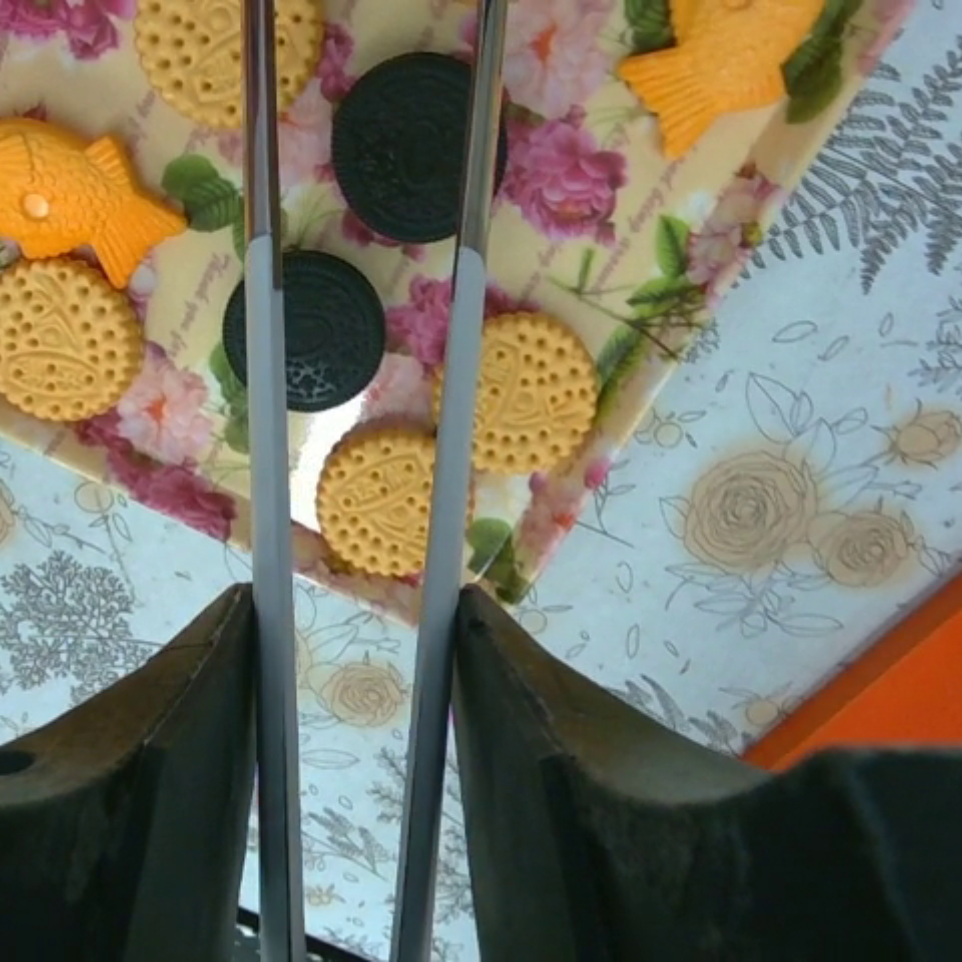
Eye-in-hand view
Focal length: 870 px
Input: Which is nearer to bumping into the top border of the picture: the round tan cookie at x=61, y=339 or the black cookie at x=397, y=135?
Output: The black cookie
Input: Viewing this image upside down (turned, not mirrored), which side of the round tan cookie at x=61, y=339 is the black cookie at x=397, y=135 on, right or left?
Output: Left
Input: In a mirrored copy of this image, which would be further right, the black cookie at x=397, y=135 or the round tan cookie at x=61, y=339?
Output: The round tan cookie
